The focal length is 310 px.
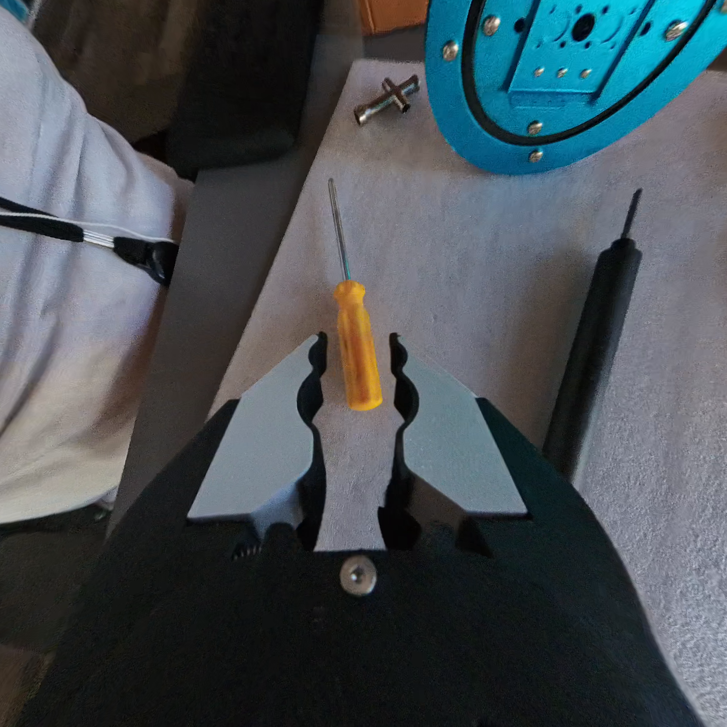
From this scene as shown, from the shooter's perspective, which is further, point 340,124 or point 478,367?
point 340,124

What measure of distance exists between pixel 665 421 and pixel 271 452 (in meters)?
0.173

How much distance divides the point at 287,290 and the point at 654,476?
0.209 meters

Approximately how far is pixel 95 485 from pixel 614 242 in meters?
0.370

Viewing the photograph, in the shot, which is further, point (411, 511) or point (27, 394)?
point (27, 394)

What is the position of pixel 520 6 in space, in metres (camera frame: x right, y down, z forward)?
(0.058, -0.132, 0.113)

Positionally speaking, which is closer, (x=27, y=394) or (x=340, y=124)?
(x=27, y=394)

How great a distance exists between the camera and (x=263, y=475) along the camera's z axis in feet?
0.234

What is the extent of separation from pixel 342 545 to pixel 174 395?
5.30 inches

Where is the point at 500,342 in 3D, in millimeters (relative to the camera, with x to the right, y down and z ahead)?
(72, -11, 161)

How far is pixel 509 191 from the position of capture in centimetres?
18.0

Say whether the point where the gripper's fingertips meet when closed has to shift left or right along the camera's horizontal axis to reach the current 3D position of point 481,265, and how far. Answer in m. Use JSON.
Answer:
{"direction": "right", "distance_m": 0.068}

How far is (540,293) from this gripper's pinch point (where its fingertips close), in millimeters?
100

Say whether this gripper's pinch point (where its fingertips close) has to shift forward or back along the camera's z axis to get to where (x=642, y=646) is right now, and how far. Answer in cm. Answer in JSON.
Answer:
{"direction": "back", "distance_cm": 10.7}

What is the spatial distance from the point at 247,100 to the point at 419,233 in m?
0.157

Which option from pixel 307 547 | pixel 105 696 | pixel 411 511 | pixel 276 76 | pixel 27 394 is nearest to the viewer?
pixel 105 696

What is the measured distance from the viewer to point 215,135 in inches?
8.34

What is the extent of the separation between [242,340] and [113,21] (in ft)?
8.494

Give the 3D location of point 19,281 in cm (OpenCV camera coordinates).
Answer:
(-18.5, -4.4, 16.4)

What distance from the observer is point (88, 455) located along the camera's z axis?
0.214 metres

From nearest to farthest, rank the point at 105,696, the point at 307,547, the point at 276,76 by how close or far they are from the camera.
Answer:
the point at 105,696 → the point at 307,547 → the point at 276,76

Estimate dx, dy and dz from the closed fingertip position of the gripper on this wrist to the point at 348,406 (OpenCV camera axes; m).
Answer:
(-0.007, 0.037, 0.014)

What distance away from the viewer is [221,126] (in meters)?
0.212

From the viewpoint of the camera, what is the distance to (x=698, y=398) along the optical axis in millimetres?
139

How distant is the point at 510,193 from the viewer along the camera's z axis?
0.588 ft

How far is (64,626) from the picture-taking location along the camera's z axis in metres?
0.261

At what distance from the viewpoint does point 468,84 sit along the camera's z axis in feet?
0.444
